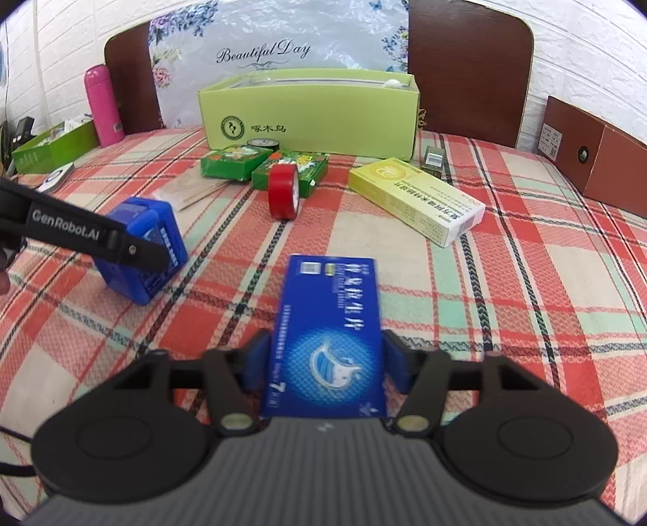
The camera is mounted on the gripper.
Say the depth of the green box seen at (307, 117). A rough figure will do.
approx. 32 centimetres

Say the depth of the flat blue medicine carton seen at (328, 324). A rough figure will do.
approx. 14 centimetres

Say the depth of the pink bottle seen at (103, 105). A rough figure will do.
approx. 45 centimetres

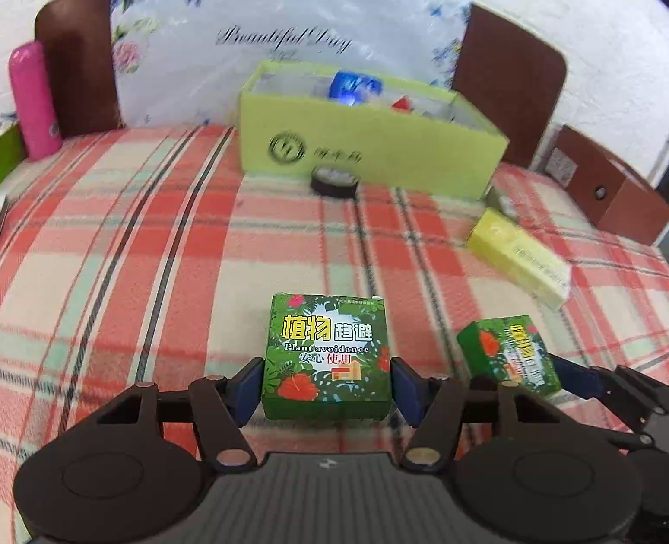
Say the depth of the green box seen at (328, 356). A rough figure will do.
approx. 14 centimetres

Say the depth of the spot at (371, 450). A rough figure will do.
approx. 16 centimetres

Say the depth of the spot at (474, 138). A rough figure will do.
approx. 29 centimetres

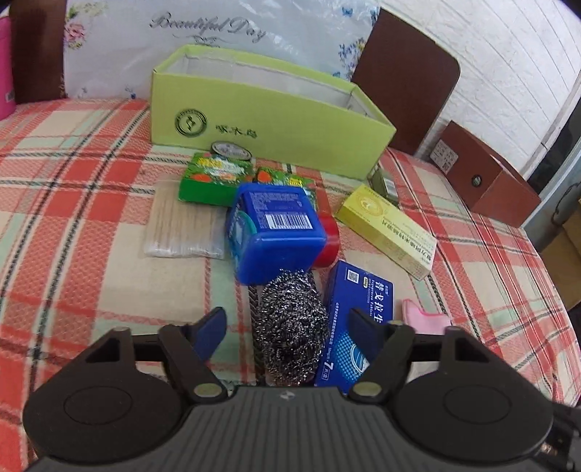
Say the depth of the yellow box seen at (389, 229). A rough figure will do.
approx. 27 centimetres

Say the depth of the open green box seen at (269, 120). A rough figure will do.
approx. 26 centimetres

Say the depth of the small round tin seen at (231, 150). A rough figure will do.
approx. 27 centimetres

